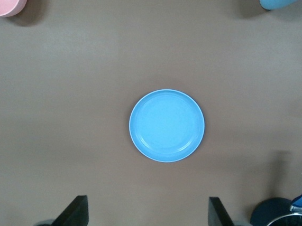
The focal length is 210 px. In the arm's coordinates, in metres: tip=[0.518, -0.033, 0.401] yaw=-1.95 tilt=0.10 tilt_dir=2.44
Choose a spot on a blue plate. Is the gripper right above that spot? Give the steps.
Blue plate: pixel (167, 126)
Spot straight below the gripper: (162, 118)
Offset right in the image ≈ 0.012 m
Offset up in the image ≈ -0.022 m
Image right, in the arm's axes = (cos(yaw), sin(yaw)) = (cos(-1.95), sin(-1.95)) = (-0.370, -0.929)
Image up, in the arm's axes = (-sin(yaw), cos(yaw)) = (0.929, -0.370)
Move = offset right × image right + offset up × image up = 0.012 × (-0.370, -0.929) + (-0.022) × (0.929, -0.370) = (-0.025, -0.003) m
Goal = tip + move = (0.518, -0.033) + (-0.025, -0.003) = (0.493, -0.036) m
Distance to move = √((-0.025)² + (-0.003)²) = 0.025 m
Lined up (within 0.02 m)? 0.025 ≥ 0.02, so no
